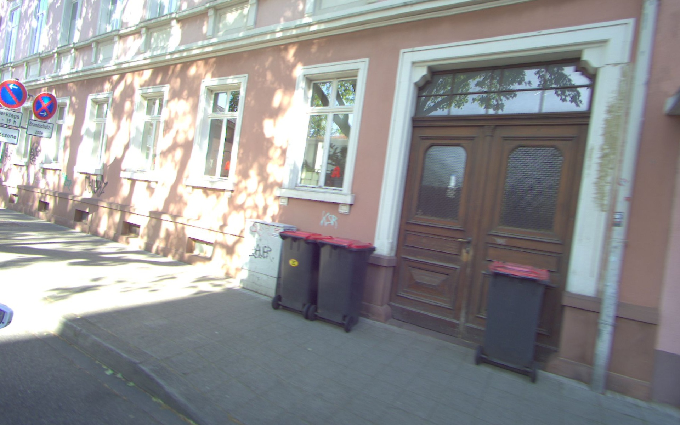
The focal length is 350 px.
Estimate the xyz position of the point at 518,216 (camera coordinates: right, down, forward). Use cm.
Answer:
(214, -6, 424)

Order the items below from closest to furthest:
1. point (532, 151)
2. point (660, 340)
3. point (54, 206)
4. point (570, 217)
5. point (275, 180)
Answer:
1. point (660, 340)
2. point (570, 217)
3. point (532, 151)
4. point (275, 180)
5. point (54, 206)

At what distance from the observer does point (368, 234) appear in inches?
197

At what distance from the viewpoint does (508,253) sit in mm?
4261

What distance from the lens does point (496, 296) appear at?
3.52 meters

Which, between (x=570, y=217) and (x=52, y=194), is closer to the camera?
(x=570, y=217)

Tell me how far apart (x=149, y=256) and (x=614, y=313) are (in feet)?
25.1

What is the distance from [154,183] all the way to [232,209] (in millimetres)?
2572

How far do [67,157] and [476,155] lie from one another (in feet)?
37.2

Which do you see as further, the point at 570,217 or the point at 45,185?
the point at 45,185

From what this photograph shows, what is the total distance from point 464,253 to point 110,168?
345 inches

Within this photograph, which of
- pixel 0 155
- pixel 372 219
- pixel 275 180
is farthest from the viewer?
pixel 0 155

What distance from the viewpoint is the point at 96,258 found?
655cm

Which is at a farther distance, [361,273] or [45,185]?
[45,185]

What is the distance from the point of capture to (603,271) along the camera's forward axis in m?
3.62

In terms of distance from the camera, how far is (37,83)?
11344 millimetres

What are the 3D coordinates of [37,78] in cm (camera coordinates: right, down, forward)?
(-1020, -462, 1172)

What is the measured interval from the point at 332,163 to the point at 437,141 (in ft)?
6.19

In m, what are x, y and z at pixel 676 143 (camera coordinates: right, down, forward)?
(3.22, -0.73, 3.36)

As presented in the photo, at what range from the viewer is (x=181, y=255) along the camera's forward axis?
7.02 metres

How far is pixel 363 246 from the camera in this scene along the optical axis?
460cm

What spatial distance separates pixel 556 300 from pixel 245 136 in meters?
5.44

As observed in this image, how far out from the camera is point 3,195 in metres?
12.4
